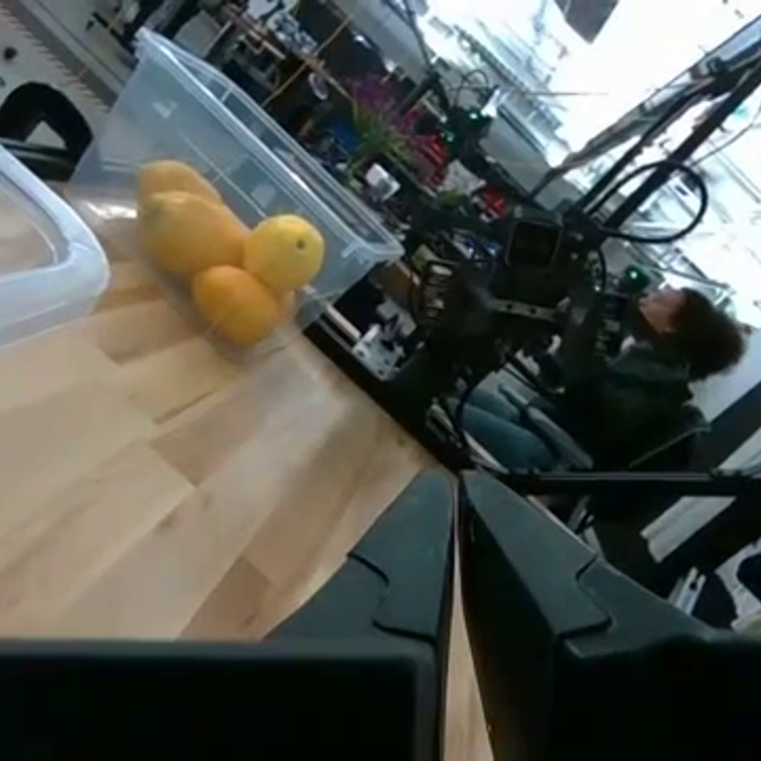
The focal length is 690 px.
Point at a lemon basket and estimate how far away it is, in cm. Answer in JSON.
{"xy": [203, 193], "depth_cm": 53.2}
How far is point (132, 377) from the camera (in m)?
0.431
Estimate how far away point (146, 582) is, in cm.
30.9
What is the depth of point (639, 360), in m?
1.965
